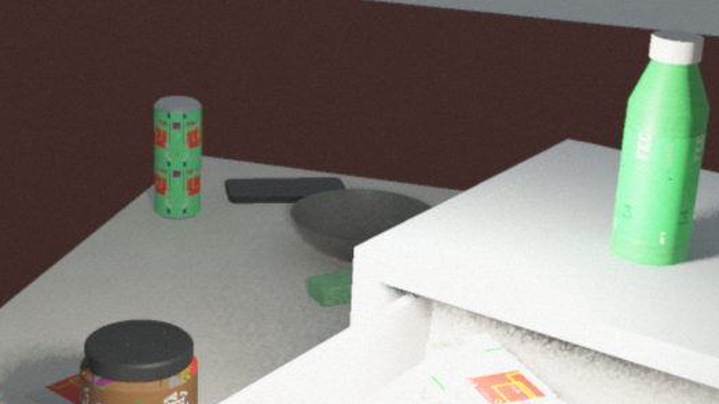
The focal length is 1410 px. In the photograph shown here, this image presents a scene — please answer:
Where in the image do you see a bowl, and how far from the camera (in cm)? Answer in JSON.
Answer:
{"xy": [351, 217], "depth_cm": 161.2}

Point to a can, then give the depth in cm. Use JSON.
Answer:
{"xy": [178, 157], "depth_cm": 159.2}

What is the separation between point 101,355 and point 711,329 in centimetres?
46.7

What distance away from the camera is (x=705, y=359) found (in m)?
0.76

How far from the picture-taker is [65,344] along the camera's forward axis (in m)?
1.31

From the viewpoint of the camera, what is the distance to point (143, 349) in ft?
3.46

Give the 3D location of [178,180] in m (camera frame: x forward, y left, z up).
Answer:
(1.602, 0.206, 0.024)

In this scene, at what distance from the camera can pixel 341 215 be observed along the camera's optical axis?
1610mm

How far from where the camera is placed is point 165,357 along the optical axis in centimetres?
104.5

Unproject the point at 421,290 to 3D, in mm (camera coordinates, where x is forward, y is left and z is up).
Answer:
(852, -37, -54)

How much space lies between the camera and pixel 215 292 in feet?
4.72

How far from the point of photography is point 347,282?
4.686 ft

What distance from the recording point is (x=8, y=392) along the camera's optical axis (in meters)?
1.22
